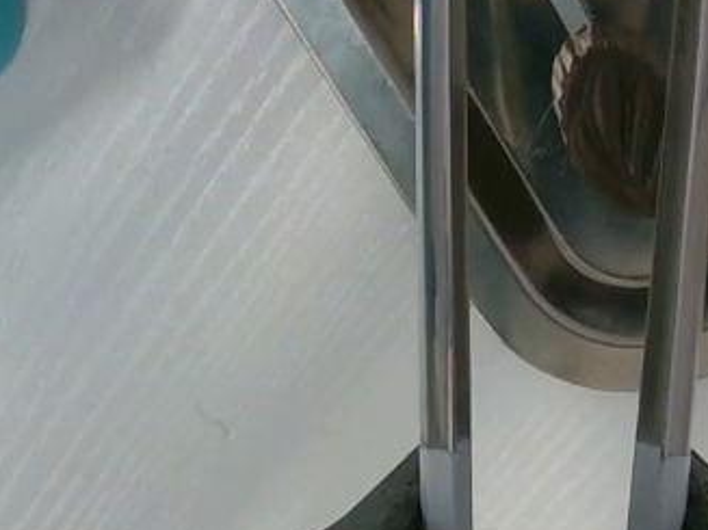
The surface at 522,230 — depth? (Unit: metres) Around 0.184 meters.
What's the distance from my viewpoint to the surface at 356,483? (Unit: metres) Around 0.218 meters.
Depth comparison between the surface at 648,195 and the surface at 122,438: which is farther? The surface at 122,438.
How distant is the surface at 553,236 from the surface at 522,230? (Unit: metres) Around 0.007 meters.
Find the real distance, not the image one, between the surface at 693,191 and the surface at 648,195. (Unit: metres) Around 0.059 meters.
From where this photo was taken, how far away is the surface at 553,236? (Unit: metres) Around 0.186 meters.
Which is the far one, the surface at 693,191 or the surface at 626,1? The surface at 626,1.
